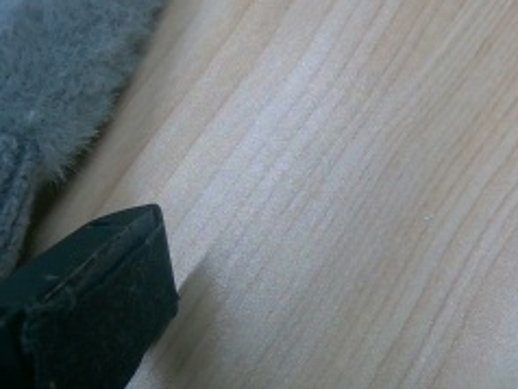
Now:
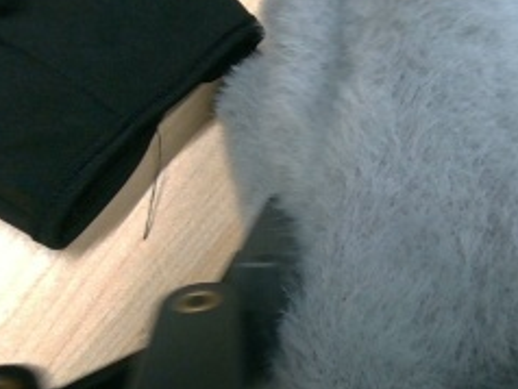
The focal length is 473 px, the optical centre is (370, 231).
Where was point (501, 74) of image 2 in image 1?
out of view
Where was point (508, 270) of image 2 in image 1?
out of view
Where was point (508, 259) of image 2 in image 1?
out of view
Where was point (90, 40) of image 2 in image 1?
out of view
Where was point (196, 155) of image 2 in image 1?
out of view
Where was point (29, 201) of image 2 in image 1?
out of view
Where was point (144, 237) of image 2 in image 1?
out of view
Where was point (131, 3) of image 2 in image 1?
out of view
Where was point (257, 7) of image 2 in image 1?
out of view
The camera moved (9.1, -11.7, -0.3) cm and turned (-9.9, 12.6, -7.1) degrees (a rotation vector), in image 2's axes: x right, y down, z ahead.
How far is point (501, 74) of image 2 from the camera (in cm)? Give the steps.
In image 1: out of view, so can't triangulate
Depth ≈ 9.0 cm
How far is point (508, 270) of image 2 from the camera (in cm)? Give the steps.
In image 1: out of view, so can't triangulate
Depth ≈ 7.9 cm
